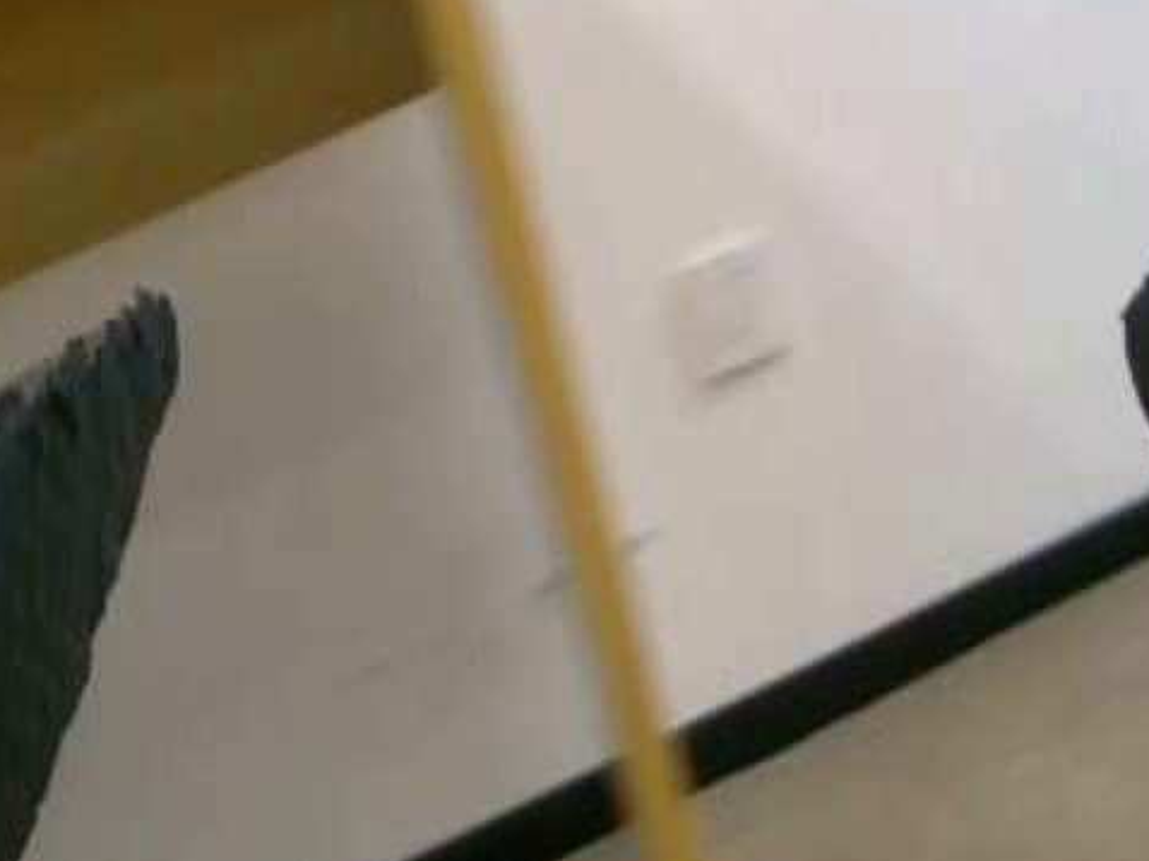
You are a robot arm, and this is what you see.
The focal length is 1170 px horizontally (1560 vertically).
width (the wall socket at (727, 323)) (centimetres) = 11.0
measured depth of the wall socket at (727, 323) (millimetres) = 1133
